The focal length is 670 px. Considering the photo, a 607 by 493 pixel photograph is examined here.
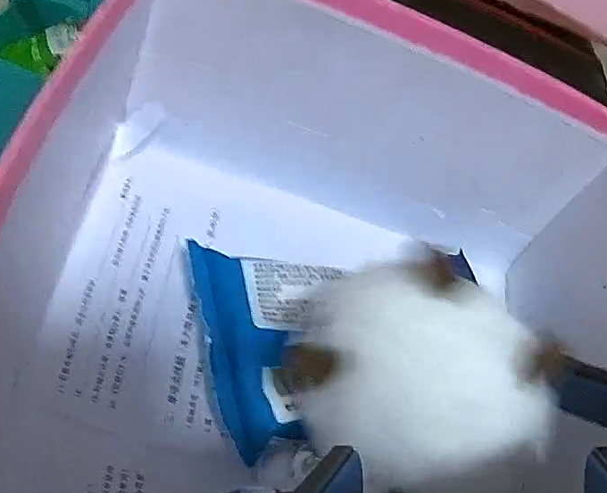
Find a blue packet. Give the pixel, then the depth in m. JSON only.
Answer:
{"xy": [228, 345], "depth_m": 0.228}

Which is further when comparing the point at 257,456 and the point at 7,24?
the point at 7,24

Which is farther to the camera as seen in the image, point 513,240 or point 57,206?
point 513,240

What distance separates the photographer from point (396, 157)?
0.28m

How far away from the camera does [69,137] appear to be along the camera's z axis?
0.19 m

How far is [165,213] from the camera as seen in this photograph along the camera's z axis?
276 mm

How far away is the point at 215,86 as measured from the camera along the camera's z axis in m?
0.26

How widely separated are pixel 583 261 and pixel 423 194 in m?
0.08

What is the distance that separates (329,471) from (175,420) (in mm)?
113

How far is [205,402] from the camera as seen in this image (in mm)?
235

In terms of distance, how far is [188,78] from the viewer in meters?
0.26

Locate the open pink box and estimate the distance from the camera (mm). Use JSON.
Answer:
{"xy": [370, 5], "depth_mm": 227}

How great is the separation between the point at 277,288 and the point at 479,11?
25.51 inches

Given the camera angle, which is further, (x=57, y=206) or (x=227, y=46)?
(x=227, y=46)

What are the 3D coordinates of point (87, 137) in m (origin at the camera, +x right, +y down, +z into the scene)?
(-0.074, -0.036, 0.213)

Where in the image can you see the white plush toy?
[434, 381]

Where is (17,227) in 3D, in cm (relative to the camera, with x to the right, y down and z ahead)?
(-7.2, -0.6, 15.6)

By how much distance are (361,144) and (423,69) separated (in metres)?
0.04

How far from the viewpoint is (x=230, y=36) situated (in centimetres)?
24.5

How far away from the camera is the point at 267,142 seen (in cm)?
28.3
